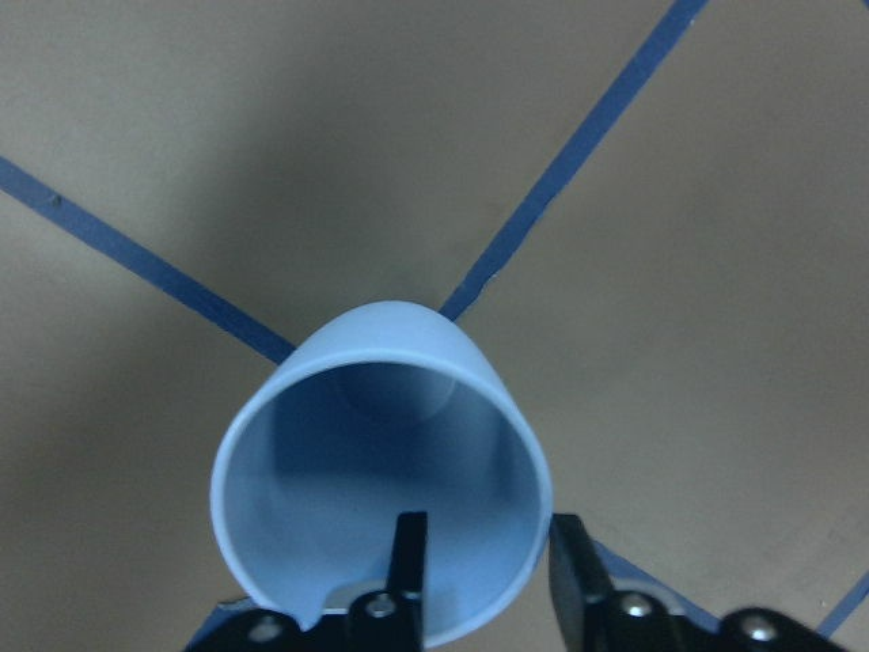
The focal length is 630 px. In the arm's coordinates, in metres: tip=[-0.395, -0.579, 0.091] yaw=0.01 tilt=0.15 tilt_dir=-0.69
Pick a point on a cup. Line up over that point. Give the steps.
Cup: at (387, 417)
Spot straight below the gripper: (456, 461)
Error right in the picture ≈ -0.022 m
Error up in the picture ≈ 0.004 m
Picture right, in the arm's axes = (cos(yaw), sin(yaw)) = (cos(0.01), sin(0.01)) = (1.000, 0.010)
Picture up, in the arm's axes = (-sin(yaw), cos(yaw)) = (-0.010, 1.000)
Move = error right × picture right + error up × picture up = -0.022 × (1.000, 0.010) + 0.004 × (-0.010, 1.000) = (-0.022, 0.004) m
Target = tip + move = (-0.395, -0.579) + (-0.022, 0.004) = (-0.417, -0.575) m
Length of the move = √((-0.022)² + 0.004²) = 0.022 m
Already lined up (within 0.02 m)? 0.022 ≥ 0.02, so no
